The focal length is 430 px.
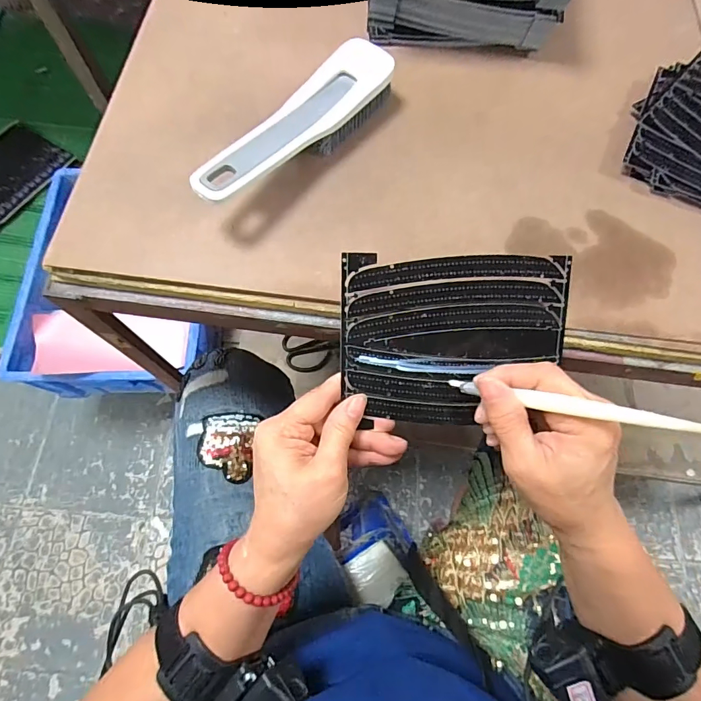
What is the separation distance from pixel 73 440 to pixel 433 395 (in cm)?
105.1

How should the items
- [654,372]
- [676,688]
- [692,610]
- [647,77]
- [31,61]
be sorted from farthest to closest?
[31,61]
[692,610]
[647,77]
[654,372]
[676,688]

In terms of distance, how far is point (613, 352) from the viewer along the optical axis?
0.314 m

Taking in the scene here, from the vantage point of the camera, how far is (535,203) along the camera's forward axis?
1.098 feet

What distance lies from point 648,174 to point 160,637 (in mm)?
495

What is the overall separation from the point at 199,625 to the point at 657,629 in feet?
0.921

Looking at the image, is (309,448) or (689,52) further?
(689,52)

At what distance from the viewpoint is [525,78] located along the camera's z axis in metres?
0.396

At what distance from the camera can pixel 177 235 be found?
0.312 m

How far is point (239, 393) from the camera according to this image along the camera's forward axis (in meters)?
0.496

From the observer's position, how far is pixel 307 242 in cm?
32.1

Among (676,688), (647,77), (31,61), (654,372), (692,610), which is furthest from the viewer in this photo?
(31,61)

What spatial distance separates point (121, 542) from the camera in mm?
954

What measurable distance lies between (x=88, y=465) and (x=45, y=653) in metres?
0.384

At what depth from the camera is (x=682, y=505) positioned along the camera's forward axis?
38.36 inches

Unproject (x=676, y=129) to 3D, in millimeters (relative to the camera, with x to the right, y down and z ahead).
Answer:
(272, -184, 356)

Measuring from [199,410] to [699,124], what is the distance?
541 millimetres

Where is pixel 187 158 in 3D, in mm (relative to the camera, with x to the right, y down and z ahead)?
(-130, -153, 339)

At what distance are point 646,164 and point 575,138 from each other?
6.0 centimetres

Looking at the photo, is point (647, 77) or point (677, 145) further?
point (647, 77)

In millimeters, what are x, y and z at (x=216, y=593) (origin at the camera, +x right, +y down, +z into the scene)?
(-85, 153, 269)

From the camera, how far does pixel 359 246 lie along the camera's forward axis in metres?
0.319

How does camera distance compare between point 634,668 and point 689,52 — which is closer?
point 634,668
